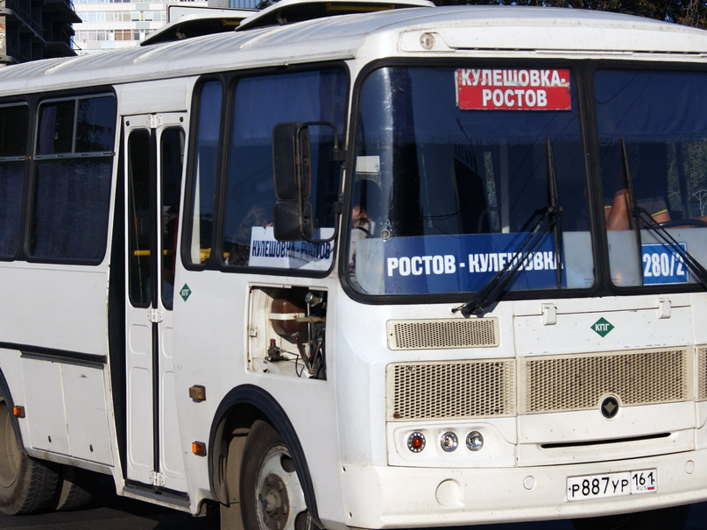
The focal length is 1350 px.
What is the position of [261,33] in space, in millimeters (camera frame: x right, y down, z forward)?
(-481, -1209, 7068)

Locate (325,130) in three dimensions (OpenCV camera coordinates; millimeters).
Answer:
(-127, -611, 6127)

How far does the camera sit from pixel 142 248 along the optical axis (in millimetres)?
7510

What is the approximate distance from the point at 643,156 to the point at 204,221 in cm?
225

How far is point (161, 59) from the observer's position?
7.59 meters

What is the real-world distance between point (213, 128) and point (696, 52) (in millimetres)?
2448

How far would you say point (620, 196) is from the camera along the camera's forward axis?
6263 millimetres

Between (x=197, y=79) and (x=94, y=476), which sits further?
(x=94, y=476)

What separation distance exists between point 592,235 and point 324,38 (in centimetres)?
152

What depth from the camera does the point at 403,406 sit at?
5.68m

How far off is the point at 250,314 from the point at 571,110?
5.89 ft

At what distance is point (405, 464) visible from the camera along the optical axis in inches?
223

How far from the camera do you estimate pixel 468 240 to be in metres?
5.92

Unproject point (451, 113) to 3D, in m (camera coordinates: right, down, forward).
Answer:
(0.43, -0.67, 5.97)

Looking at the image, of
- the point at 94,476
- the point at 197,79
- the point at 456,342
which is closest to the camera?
the point at 456,342

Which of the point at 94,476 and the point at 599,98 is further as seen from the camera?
the point at 94,476

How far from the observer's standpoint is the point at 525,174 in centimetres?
607

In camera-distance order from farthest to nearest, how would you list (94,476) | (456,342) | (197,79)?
(94,476) → (197,79) → (456,342)

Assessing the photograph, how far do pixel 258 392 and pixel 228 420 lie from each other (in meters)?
0.40

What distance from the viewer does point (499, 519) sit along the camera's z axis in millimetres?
5745

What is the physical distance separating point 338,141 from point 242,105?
1.02 metres

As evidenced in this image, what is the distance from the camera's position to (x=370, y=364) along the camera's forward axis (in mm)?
5668

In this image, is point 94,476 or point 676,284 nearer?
point 676,284
